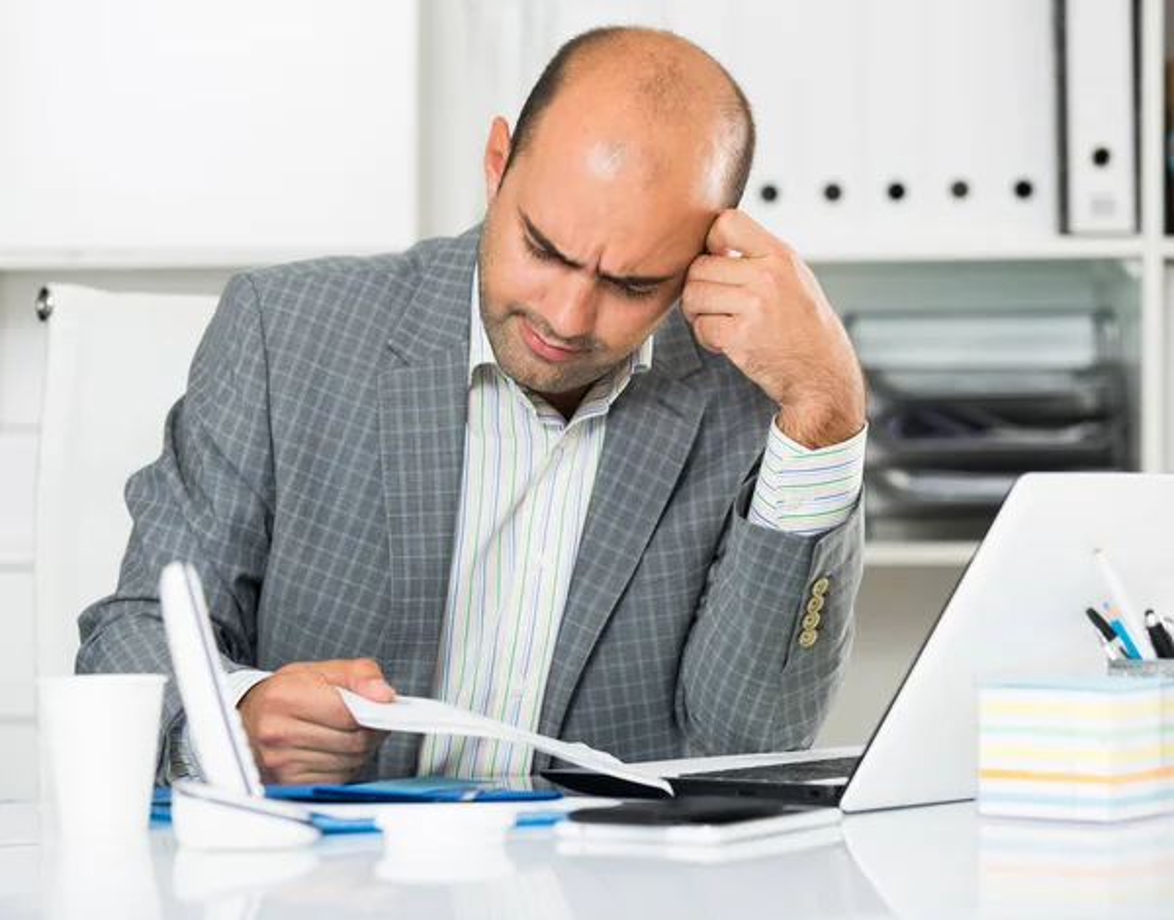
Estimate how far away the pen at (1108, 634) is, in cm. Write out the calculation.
Opposite edges: (1090, 607), (1121, 660)
True size parallel to the image plane ≈ 4.2 cm
Apparent size = √((1121 - 1090)² + (660 - 607)²) = 61 px
Focal length ≈ 2990 px
Depth = focal length × true size / apparent size = 2990 × 4.2 / 61 = 205.9 cm
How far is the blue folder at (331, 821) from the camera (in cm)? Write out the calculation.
Opposite edges: (150, 811), (558, 800)
True size parallel to the image plane ≈ 26.8 cm
Apparent size = √((558 - 150)² + (811 - 800)²) = 408 px
Depth = focal length × true size / apparent size = 2990 × 26.8 / 408 = 196.4 cm
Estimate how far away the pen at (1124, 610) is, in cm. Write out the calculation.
Opposite edges: (1094, 549), (1151, 660)
True size parallel to the image plane ≈ 8.5 cm
Apparent size = √((1151 - 1094)² + (660 - 549)²) = 125 px
Depth = focal length × true size / apparent size = 2990 × 8.5 / 125 = 203.3 cm
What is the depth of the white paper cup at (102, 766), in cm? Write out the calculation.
Opposite edges: (102, 675), (102, 836)
True size parallel to the image plane ≈ 10.3 cm
Apparent size = 836 - 675 = 161 px
Depth = focal length × true size / apparent size = 2990 × 10.3 / 161 = 191.3 cm
